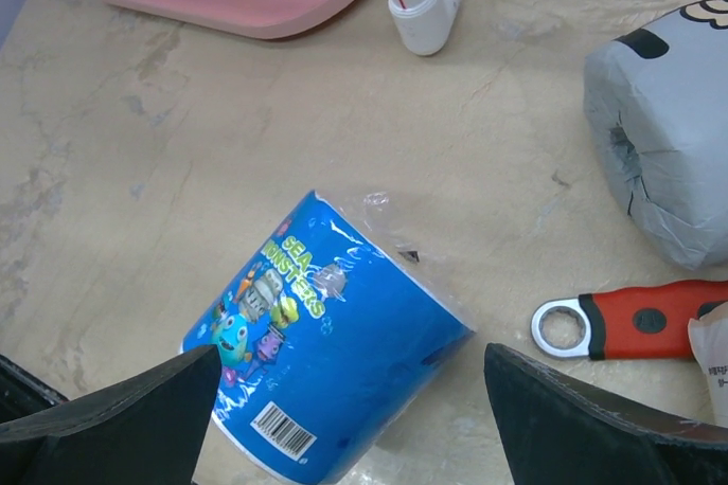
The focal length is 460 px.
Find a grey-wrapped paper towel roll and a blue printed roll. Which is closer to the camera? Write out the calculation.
Grey-wrapped paper towel roll: at (692, 79), depth ≈ 16.5 cm
Blue printed roll: at (333, 336), depth ≈ 18.6 cm
Depths: 16.5 < 18.6
Closer: grey-wrapped paper towel roll
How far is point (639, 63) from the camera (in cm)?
17.8
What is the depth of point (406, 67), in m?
0.33
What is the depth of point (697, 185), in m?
0.17
